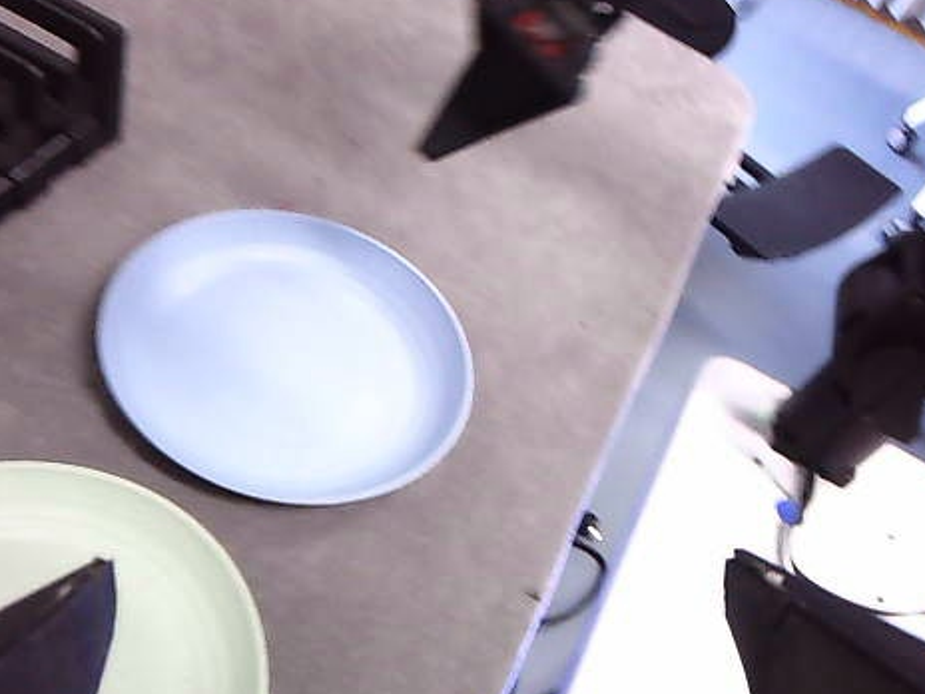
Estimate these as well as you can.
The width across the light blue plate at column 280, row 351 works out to 0.204 metres.
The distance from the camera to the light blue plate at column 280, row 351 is 0.508 metres.
